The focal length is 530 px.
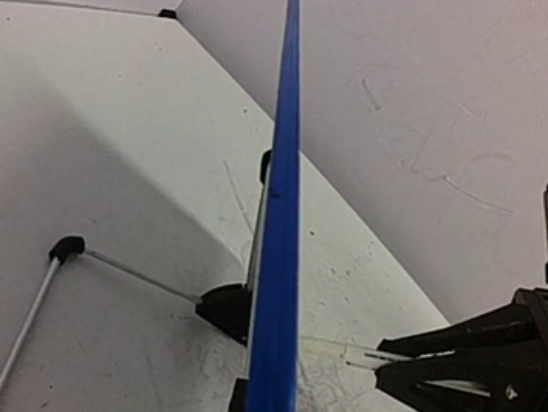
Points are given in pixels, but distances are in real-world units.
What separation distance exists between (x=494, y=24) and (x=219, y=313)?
479 millimetres

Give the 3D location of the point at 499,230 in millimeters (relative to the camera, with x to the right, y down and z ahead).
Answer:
(279, 26, 613)

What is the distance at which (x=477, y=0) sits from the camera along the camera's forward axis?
0.579m

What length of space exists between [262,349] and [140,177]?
360 millimetres

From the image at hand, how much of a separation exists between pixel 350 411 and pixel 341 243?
220 mm

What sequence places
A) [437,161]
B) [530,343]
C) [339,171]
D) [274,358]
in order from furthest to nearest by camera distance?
1. [339,171]
2. [437,161]
3. [530,343]
4. [274,358]

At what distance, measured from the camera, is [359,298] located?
20.33 inches

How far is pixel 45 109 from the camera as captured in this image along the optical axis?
0.389 m

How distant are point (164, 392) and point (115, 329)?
4.7 cm

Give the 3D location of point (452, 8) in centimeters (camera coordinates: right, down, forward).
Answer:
(21.8, -24.4, 59.4)

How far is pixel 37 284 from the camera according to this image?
0.277 m

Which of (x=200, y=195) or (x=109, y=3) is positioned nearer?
(x=200, y=195)

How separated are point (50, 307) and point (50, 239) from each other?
0.051m

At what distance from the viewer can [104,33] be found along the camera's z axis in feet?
1.789

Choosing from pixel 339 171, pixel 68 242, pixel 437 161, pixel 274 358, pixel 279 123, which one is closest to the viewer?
pixel 274 358

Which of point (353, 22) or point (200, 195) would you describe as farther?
point (353, 22)

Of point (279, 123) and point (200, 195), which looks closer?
point (279, 123)

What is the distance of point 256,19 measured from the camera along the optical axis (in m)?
0.703

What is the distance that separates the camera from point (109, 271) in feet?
1.051

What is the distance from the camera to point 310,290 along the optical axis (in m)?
0.465

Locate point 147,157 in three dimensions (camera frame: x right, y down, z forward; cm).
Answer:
(-10.6, -4.2, 43.7)

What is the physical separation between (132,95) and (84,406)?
1.073 ft

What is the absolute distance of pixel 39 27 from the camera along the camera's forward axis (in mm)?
467
